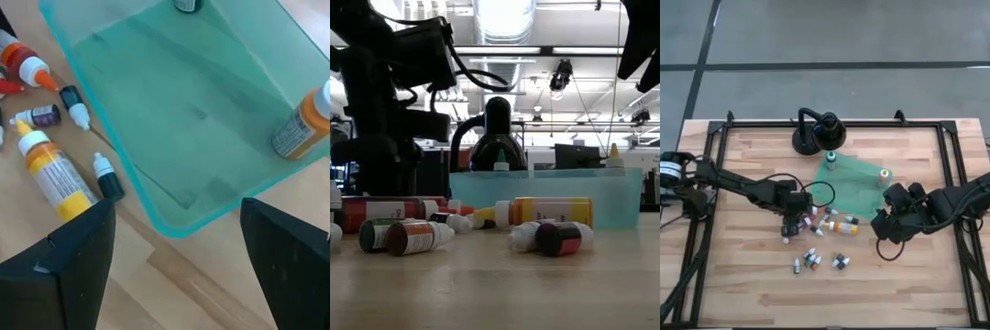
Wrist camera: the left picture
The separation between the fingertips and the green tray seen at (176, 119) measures 20.1 cm.
